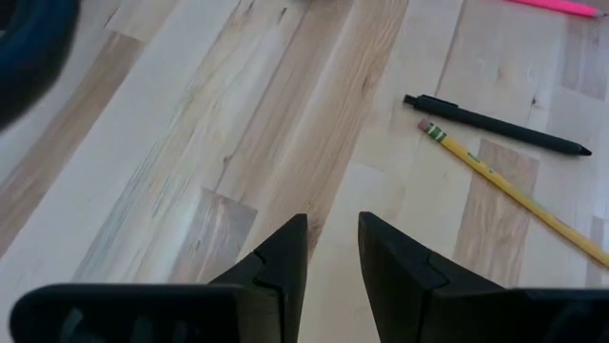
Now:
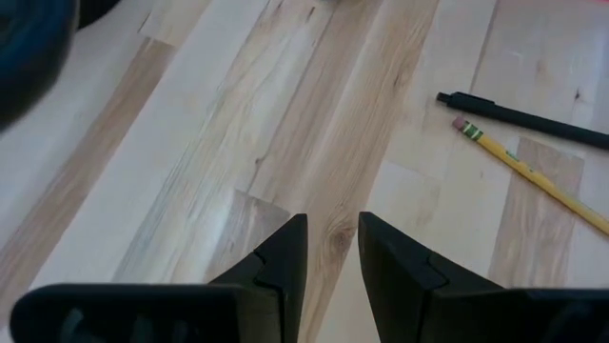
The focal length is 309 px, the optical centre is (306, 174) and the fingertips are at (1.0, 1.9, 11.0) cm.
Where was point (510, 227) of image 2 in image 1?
[470, 225]
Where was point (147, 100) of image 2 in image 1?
[112, 96]
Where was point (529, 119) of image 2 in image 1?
[489, 122]
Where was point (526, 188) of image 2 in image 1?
[486, 188]
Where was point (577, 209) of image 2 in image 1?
[531, 208]
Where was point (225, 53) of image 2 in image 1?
[196, 51]
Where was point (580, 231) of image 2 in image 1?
[535, 229]
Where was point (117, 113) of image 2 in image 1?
[80, 109]
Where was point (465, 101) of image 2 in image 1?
[430, 104]
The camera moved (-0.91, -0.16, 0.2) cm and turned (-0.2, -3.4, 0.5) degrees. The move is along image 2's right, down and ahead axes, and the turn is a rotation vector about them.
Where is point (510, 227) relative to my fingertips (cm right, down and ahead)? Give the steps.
Same point in image 1: (470, 225)
Lens distortion: small, but the shift is too small to rely on once the turn is undone
Estimated depth ≈ 20.2 cm
Right of the camera ≈ 13.5 cm
Down from the camera ≈ 3.5 cm
From the fingertips = (right, down, depth) − fingertips = (13.5, 3.5, 20.2) − (1.0, 1.9, 11.0) = (12.5, 1.6, 9.2) cm
Between the fingers? no
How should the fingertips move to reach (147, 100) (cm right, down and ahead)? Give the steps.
Same point in image 1: (112, 96)
Lens distortion: small
Corrected for the turn = (112, 96) rotated by (0.2, 3.4, -0.5) degrees = (136, 99)
Shift in x = 136 − 147 = -11 px
Pixels from centre = 136 − 306 = -170 px
Depth = (focal length × move right − pixels from centre × move ahead) / shift = (309 × (-0.91) − (-170) × 0.2) / (-11) = (-281.19 − (-34)) / (-11) = -247.19 / (-11) = 22.5 cm
Right of the camera = (x − centre x) × depth / focal length = (147 − 306) × 22.5 / 309 = -11.6 cm
Down from the camera = (y − centre y) × depth / focal length = (100 − 174) × 22.5 / 309 = -5.4 cm
From the fingertips = (right, down, depth) − fingertips = (-11.6, -5.4, 22.5) − (1.0, 1.9, 11.0) = (-12.6, -7.3, 11.5) cm
Between the fingers? no
